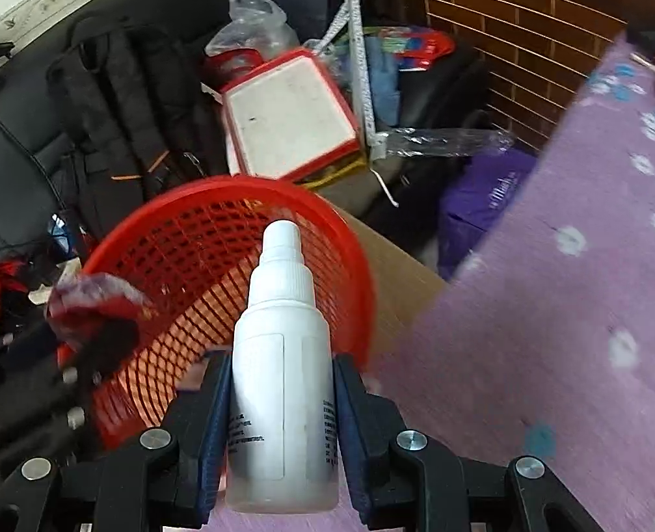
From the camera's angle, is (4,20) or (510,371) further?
(4,20)

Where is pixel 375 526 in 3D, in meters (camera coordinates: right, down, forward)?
(0.011, 0.053, 0.069)

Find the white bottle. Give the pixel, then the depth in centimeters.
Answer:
(283, 364), 10.3 centimeters

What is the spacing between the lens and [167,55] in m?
0.62

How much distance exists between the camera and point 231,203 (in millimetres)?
279

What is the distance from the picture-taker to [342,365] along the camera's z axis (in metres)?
0.11

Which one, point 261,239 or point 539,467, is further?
point 261,239

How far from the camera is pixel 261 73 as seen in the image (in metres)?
0.77

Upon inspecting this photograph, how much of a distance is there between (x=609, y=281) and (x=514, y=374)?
0.10 metres

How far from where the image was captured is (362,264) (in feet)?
0.72

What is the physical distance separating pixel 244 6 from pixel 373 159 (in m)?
0.51

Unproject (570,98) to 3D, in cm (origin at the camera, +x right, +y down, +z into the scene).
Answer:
(56.2, -36.8, 72.5)

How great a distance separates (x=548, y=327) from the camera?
0.687 ft

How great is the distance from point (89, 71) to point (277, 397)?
2.432ft

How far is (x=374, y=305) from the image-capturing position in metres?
0.21

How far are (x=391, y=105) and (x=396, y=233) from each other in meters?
0.27

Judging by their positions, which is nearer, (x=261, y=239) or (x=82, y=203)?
(x=261, y=239)

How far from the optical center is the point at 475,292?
23.4 cm
